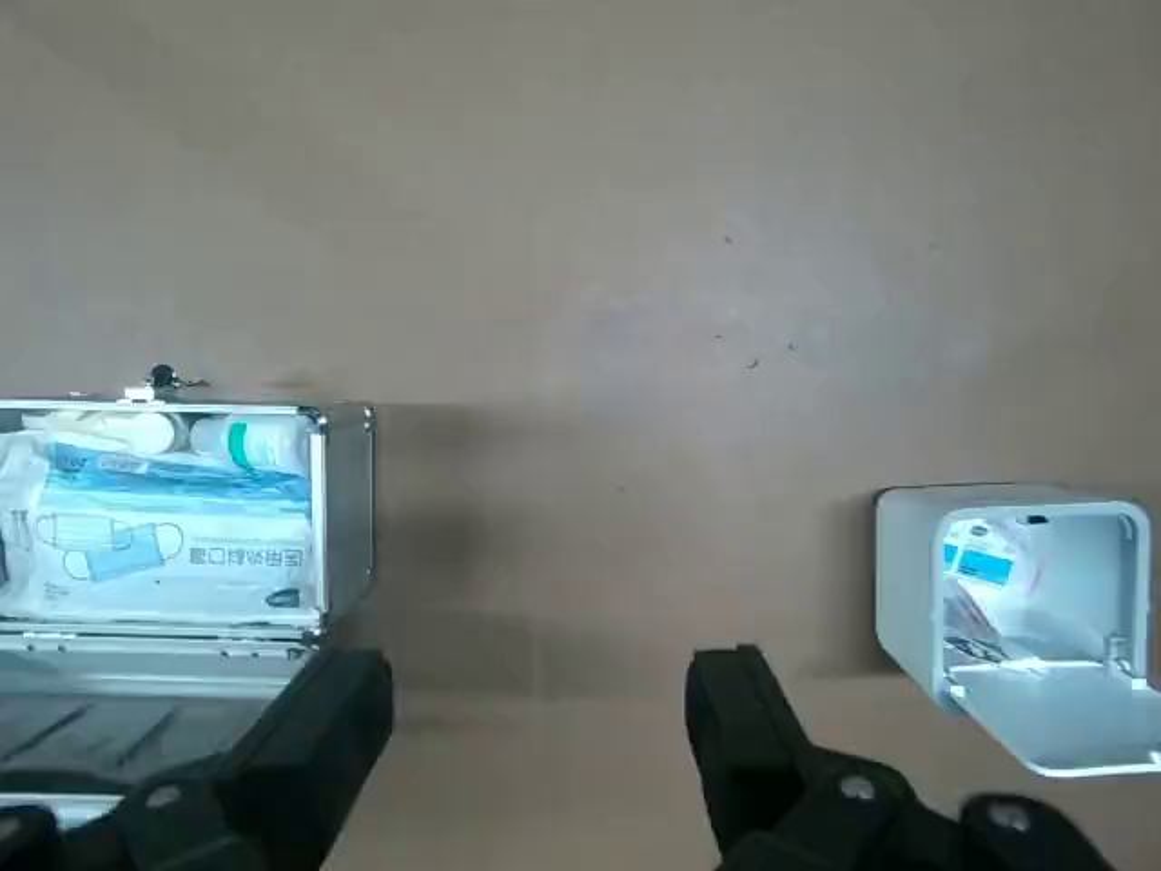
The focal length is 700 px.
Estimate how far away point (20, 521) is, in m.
0.490
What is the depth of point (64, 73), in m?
0.554
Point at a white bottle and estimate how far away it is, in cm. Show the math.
Pixel: (273, 443)
Edges: (247, 469), (253, 417)
Apparent span = sqrt((253 - 247)^2 + (469 - 417)^2) = 52 px
Real span ≈ 3.7 cm
Distance from the camera = focal length * real span / apparent span = 700 * 3.7 / 52 = 49.8 cm
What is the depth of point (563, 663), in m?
0.603
